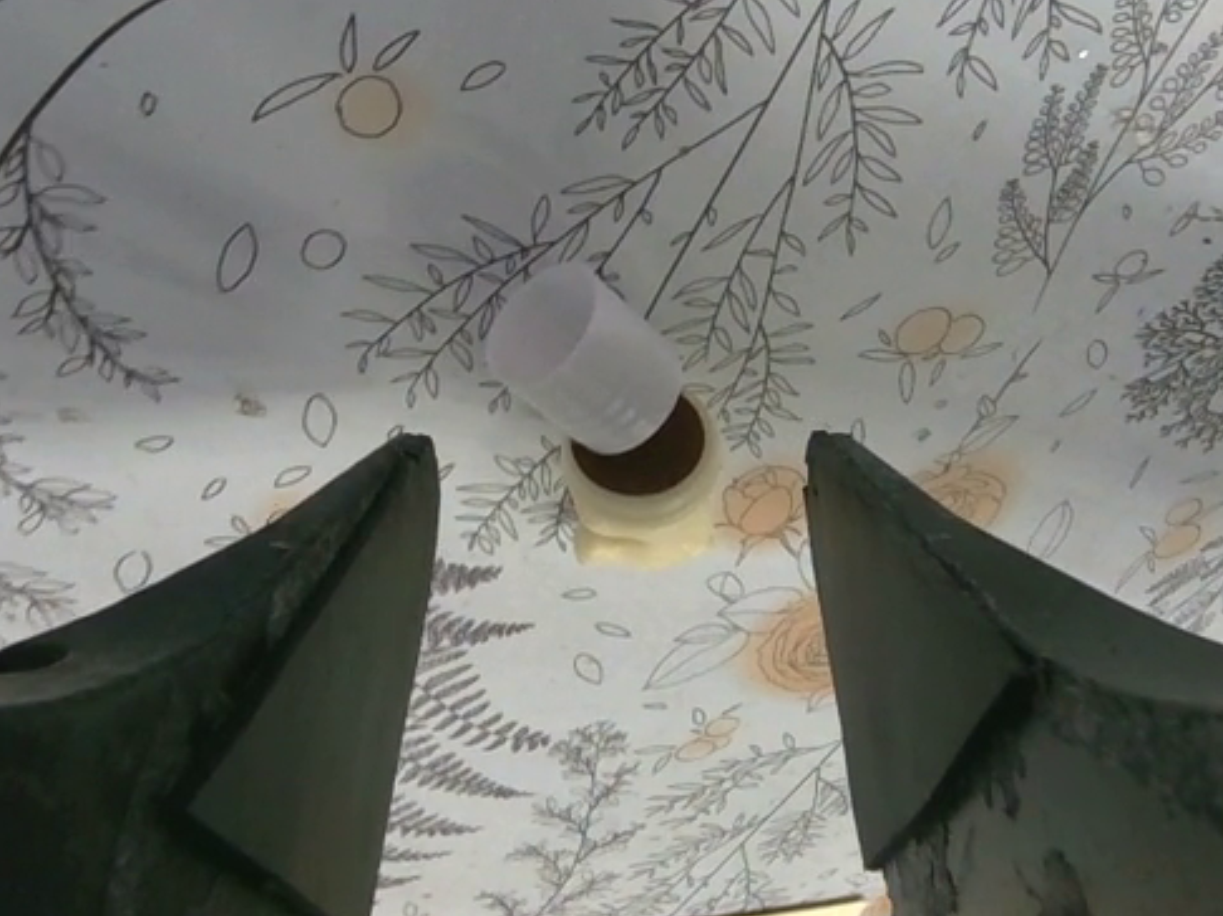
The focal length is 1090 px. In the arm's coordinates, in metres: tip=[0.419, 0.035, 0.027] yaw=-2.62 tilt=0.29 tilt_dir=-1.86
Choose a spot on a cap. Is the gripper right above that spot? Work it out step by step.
Cap: at (582, 361)
Where the gripper would land: (614, 439)
Gap right in the picture ~ -0.003 m
Gap up in the picture ~ 0.015 m
Picture right, in the arm's axes = (cos(yaw), sin(yaw)) = (cos(-2.62), sin(-2.62)) = (-0.867, -0.498)
Picture up, in the arm's axes = (-sin(yaw), cos(yaw)) = (0.498, -0.867)
Move = gap right * picture right + gap up * picture up = -0.003 * (-0.867, -0.498) + 0.015 * (0.498, -0.867) = (0.010, -0.012) m
Target = tip + move = (0.419, 0.035) + (0.010, -0.012) = (0.429, 0.023) m
Distance to move = sqrt(0.010**2 + (-0.012)**2) = 0.016 m
Lined up (within 0.02 m)? 0.016 < 0.02, so yes
